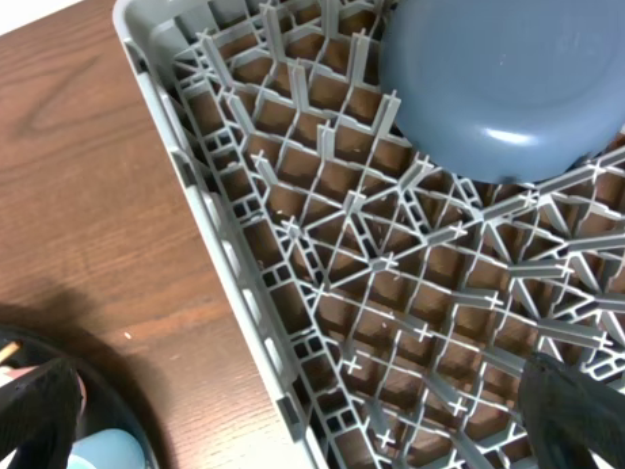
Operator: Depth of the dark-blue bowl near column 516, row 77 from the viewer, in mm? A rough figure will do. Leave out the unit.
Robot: 312
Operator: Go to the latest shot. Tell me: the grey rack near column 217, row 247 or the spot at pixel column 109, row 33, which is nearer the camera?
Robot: grey rack near column 217, row 247
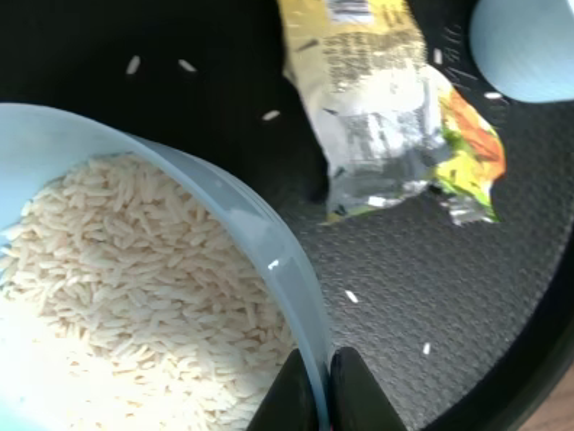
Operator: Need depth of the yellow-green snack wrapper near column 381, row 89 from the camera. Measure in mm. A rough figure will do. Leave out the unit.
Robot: 173
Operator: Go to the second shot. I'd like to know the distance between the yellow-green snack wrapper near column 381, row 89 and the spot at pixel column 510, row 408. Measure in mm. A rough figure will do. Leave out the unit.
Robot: 150
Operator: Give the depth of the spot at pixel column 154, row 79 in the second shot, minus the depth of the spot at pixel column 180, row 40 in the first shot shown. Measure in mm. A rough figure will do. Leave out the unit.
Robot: -196
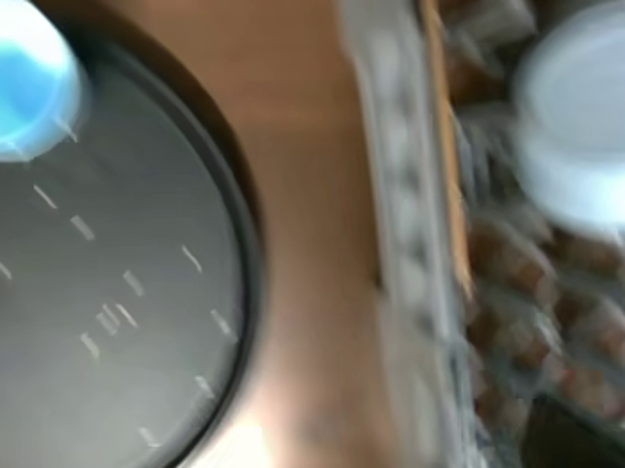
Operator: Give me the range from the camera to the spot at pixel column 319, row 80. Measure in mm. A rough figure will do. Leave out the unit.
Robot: 371
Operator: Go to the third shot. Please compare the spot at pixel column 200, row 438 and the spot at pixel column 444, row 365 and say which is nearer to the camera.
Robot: spot at pixel column 444, row 365
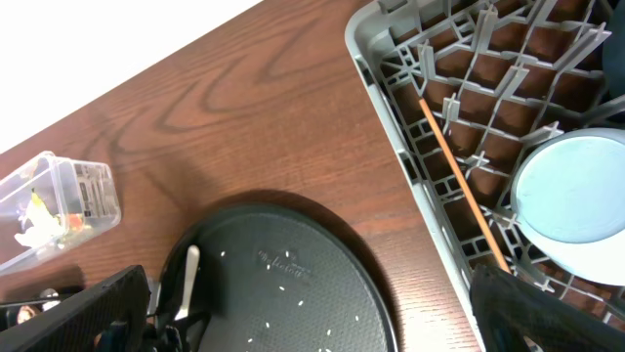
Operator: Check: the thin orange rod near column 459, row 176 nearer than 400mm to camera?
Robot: yes
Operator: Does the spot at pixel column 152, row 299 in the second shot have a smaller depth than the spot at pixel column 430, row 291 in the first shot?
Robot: yes
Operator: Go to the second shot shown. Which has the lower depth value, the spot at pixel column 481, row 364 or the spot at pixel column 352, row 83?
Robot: spot at pixel column 352, row 83
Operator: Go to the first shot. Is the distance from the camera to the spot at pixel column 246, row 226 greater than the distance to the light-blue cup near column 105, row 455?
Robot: yes
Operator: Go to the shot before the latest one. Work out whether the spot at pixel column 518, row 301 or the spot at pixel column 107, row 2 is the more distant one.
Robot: spot at pixel column 518, row 301
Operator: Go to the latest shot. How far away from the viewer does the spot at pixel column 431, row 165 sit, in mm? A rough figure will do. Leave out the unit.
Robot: 342
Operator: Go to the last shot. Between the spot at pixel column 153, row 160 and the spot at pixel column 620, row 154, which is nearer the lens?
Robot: spot at pixel column 620, row 154
